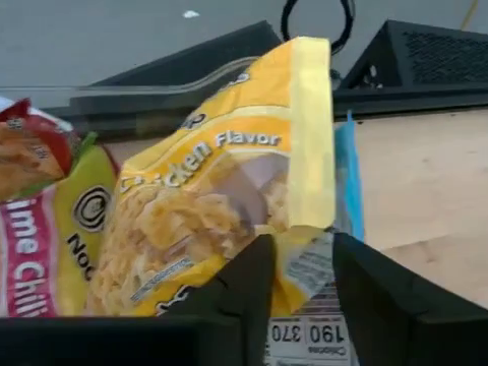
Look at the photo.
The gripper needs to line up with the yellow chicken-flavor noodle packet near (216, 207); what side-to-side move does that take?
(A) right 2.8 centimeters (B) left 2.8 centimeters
B
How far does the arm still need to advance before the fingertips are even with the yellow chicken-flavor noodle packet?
0.8 centimeters.
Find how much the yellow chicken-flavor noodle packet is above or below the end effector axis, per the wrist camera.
Up 1.0 centimeters.
